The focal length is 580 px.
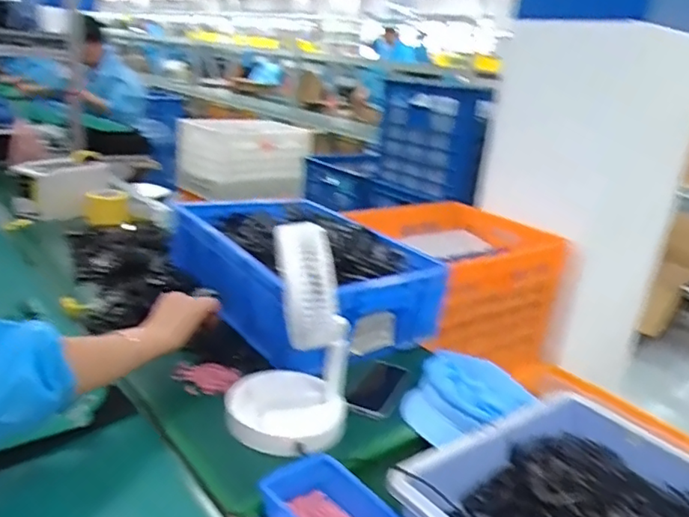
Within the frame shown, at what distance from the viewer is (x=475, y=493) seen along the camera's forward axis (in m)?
0.73

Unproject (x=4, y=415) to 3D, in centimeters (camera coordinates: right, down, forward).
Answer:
(-34.3, 15.8, 58.3)

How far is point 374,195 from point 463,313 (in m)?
0.96

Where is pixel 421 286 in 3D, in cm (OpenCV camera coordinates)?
(13.3, 4.8, 100.4)

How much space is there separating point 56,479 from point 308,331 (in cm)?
36.1

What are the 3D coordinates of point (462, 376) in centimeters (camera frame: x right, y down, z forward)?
(19.0, 19.0, 93.7)

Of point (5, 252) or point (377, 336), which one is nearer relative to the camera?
point (377, 336)

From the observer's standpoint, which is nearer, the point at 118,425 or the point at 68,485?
the point at 68,485

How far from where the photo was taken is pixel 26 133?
2022mm

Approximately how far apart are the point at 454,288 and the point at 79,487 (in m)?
0.97

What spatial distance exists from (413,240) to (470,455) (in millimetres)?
1153

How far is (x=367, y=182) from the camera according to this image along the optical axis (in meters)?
2.36

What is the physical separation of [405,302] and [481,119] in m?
1.03

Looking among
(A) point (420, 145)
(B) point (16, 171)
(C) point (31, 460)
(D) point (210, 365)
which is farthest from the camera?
(A) point (420, 145)

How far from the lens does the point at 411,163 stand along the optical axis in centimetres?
214.5

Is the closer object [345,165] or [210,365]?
[210,365]

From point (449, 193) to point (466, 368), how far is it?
1298 mm

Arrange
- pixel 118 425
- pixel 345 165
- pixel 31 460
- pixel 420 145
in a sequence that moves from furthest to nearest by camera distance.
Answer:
pixel 345 165 > pixel 420 145 > pixel 118 425 > pixel 31 460

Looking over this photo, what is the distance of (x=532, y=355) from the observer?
1758mm

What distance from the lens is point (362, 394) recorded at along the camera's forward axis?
3.428 feet

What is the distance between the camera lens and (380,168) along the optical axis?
225.6 cm

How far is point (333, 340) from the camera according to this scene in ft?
2.57

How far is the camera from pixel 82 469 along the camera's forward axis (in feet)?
2.39
